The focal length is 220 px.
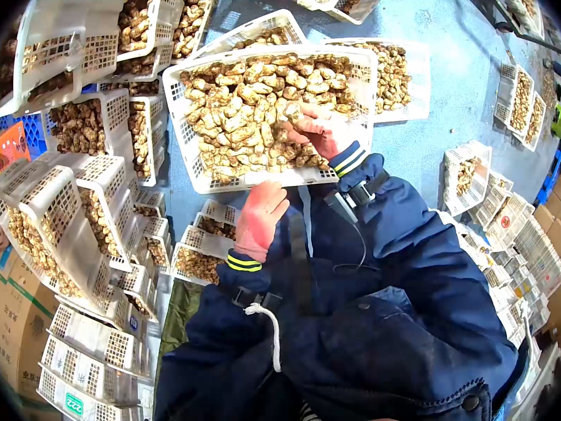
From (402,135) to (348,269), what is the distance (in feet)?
2.912

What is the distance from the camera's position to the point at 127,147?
22.39 inches

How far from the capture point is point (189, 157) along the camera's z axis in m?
0.507

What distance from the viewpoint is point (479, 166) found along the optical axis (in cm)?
94.9

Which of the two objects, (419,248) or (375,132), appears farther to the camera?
(375,132)

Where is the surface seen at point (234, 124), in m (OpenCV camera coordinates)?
(-0.102, -0.190, 0.442)

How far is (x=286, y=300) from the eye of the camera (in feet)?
1.197

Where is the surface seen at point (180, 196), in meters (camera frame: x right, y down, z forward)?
(-0.560, -0.078, 1.114)

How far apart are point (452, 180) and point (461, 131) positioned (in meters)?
0.321

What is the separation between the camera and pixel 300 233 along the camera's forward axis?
49.2 centimetres

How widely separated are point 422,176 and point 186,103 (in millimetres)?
1319

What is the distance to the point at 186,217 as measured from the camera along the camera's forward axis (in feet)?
3.927

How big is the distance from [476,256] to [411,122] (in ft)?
2.839

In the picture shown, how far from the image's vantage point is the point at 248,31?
0.423m

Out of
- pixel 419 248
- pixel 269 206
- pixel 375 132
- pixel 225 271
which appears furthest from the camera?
pixel 375 132

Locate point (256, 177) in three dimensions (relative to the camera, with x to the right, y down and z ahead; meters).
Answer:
(-0.064, -0.088, 0.570)

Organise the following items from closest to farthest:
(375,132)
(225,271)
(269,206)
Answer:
(225,271), (269,206), (375,132)

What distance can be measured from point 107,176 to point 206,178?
0.921 feet

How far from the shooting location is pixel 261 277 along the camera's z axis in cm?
35.9

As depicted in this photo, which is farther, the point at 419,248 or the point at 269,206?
the point at 269,206

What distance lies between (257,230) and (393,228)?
232 mm

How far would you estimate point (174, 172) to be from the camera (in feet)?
3.384
